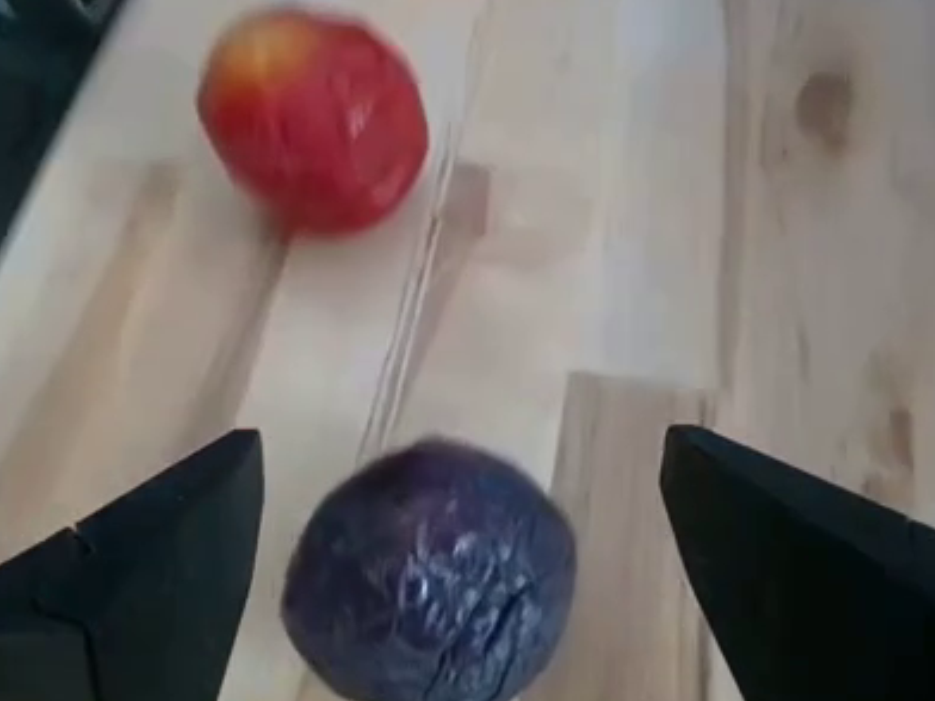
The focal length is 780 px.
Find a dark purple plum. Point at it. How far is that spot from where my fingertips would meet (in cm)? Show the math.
Where the fingertips would meet: at (481, 457), depth ≈ 10.9 cm
Dark purple plum: at (428, 585), depth ≈ 14.7 cm
Ahead = object depth − fingertip depth = 14.7 − 10.9 = 3.8 cm
Right of the fingertips ≈ -0.6 cm
Down from the fingertips ≈ 3.1 cm
Straight-line distance = √(ahead² + right² + down²) = √(3.8² + (-0.6)² + 3.1²) = 4.9 cm
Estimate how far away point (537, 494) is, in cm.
16.7
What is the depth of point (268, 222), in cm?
24.8
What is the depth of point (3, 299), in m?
0.247
